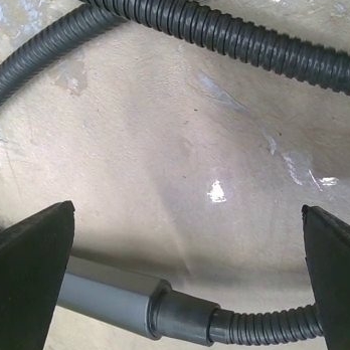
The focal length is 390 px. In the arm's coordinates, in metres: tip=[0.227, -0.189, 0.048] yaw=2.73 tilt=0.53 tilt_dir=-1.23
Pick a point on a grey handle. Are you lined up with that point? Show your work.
Grey handle: at (107, 298)
Spot straight below the gripper: (219, 169)
Error right in the picture: about -0.046 m
Error up in the picture: about -0.066 m
Picture right, in the arm's axes = (cos(yaw), sin(yaw)) = (cos(2.73), sin(2.73)) = (-0.916, 0.400)
Picture up, in the arm's axes = (-sin(yaw), cos(yaw)) = (-0.400, -0.916)
Move = error right * picture right + error up * picture up = -0.046 * (-0.916, 0.400) + (-0.066) * (-0.400, -0.916) = (0.069, 0.042) m
Goal = tip + move = (0.227, -0.189) + (0.069, 0.042) = (0.296, -0.147) m
Length of the move = sqrt(0.069^2 + 0.042^2) = 0.081 m
Lined up (within 0.02 m)? 0.081 >= 0.02, so no
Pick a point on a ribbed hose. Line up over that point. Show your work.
Ribbed hose: at (282, 44)
Spot straight below the gripper: (219, 169)
Error right in the picture: about 0.027 m
Error up in the picture: about 0.062 m
Picture right, in the arm's axes = (cos(yaw), sin(yaw)) = (cos(2.73), sin(2.73)) = (-0.916, 0.400)
Picture up, in the arm's axes = (-sin(yaw), cos(yaw)) = (-0.400, -0.916)
Move = error right * picture right + error up * picture up = 0.027 * (-0.916, 0.400) + 0.062 * (-0.400, -0.916) = (-0.050, -0.046) m
Goal = tip + move = (0.227, -0.189) + (-0.050, -0.046) = (0.177, -0.235) m
Length of the move = sqrt((-0.050)^2 + (-0.046)^2) = 0.068 m
Lined up already (within 0.02 m)? 0.068 >= 0.02, so no
